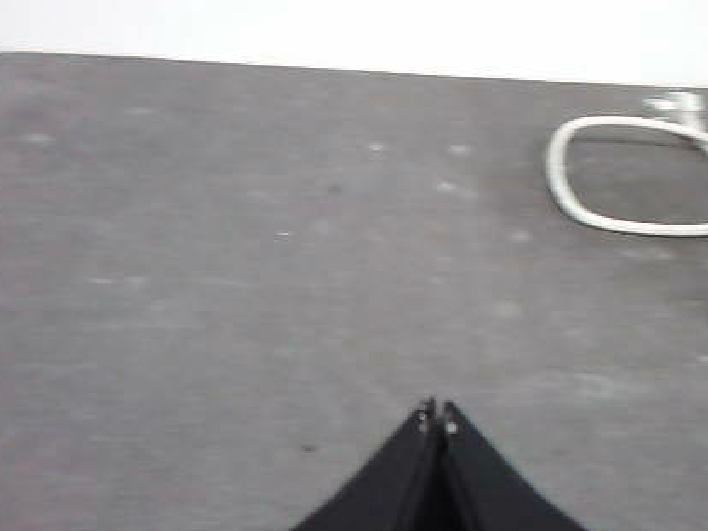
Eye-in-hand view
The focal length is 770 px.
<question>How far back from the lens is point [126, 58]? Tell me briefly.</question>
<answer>It's about 76.2 cm away.</answer>
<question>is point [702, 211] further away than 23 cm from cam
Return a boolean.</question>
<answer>true</answer>
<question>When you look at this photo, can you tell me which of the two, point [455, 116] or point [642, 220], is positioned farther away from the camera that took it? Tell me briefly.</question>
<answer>Point [455, 116], it's more distant.</answer>
